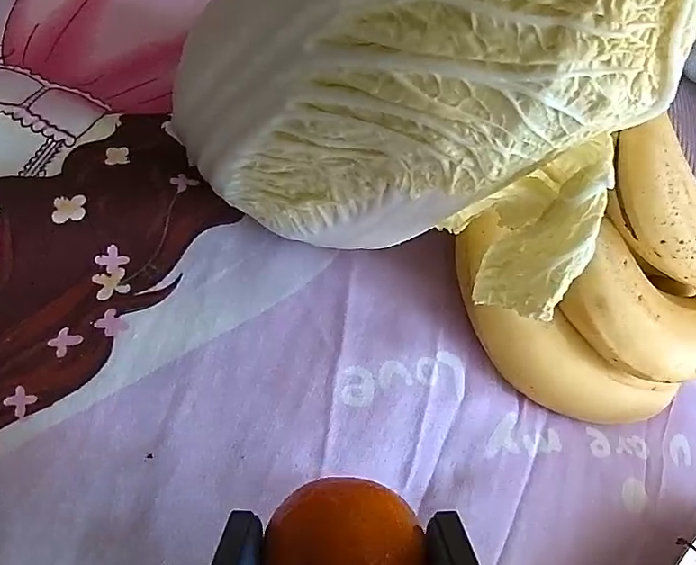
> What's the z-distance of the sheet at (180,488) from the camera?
15.7 cm
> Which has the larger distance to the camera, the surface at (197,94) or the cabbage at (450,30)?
the surface at (197,94)
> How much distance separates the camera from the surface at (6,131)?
18.1 cm
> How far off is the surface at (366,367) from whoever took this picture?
19.8 cm
